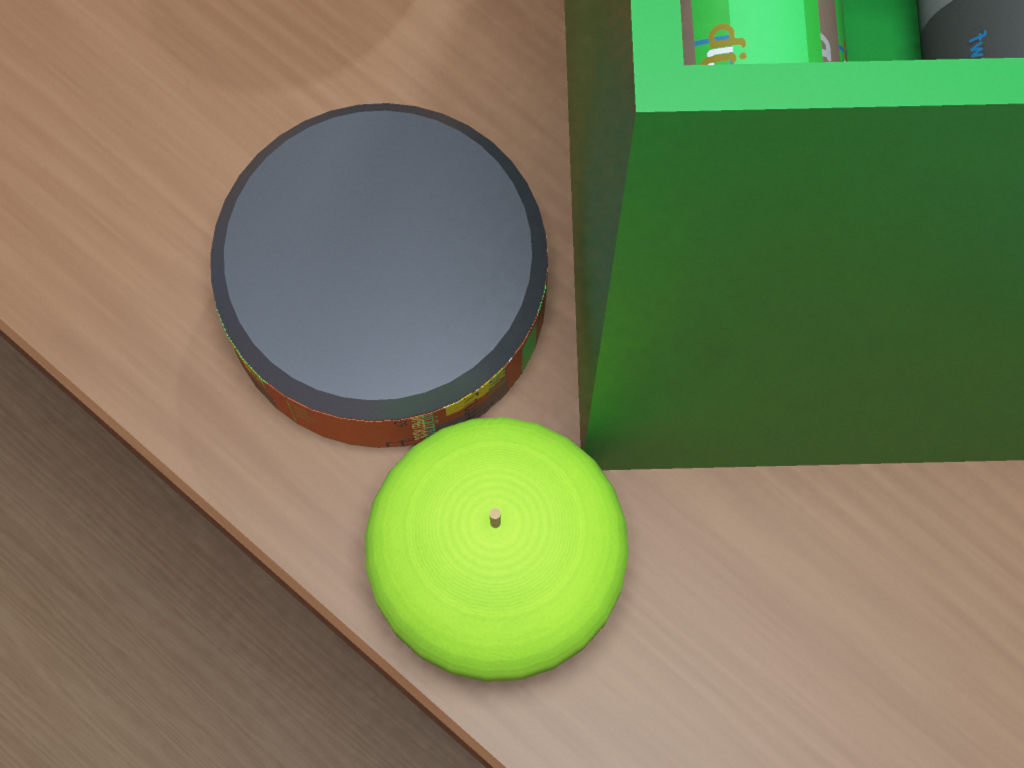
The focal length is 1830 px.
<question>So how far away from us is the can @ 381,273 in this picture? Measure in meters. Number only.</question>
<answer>0.455</answer>
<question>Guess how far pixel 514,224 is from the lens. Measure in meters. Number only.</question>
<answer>0.458</answer>
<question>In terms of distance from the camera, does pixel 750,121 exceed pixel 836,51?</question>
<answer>No.</answer>
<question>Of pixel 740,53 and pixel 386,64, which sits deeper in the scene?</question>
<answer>pixel 386,64</answer>
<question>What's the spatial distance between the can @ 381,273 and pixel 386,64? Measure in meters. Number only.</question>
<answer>0.082</answer>
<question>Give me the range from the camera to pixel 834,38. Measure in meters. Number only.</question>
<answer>0.451</answer>
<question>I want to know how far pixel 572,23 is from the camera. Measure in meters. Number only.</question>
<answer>0.466</answer>
